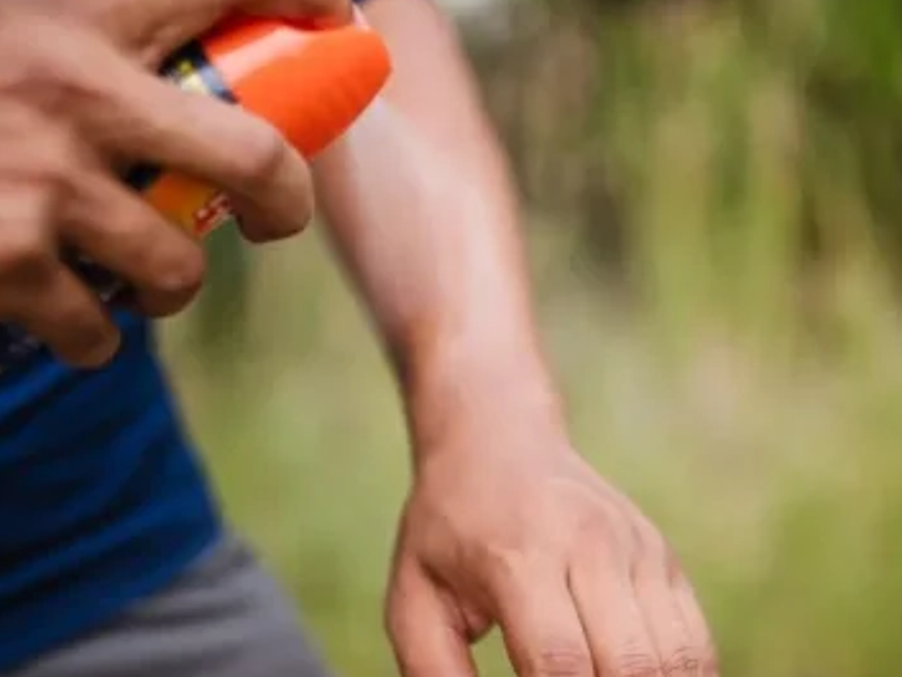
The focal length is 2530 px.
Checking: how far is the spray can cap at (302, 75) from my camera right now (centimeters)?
The spray can cap at (302, 75) sits about 83.5 centimeters away.
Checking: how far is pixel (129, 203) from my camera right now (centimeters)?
Pixel (129, 203) sits about 78.2 centimeters away.
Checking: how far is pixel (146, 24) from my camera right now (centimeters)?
Pixel (146, 24) sits about 80.3 centimeters away.
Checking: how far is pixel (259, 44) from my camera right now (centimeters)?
Pixel (259, 44) sits about 82.6 centimeters away.
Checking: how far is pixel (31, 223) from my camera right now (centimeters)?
Pixel (31, 223) sits about 76.6 centimeters away.
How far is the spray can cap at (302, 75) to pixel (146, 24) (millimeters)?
Straight line: 59 millimeters.
